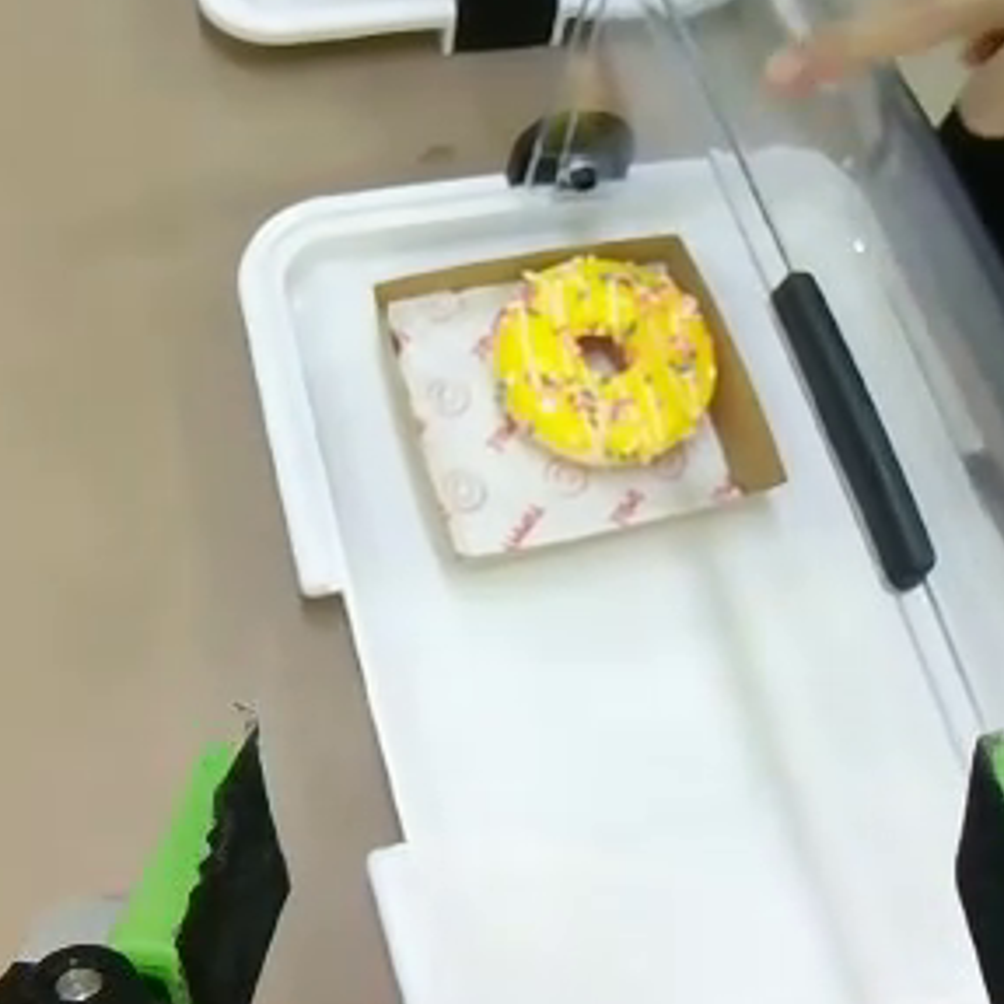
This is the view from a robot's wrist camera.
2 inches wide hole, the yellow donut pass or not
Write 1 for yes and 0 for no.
0
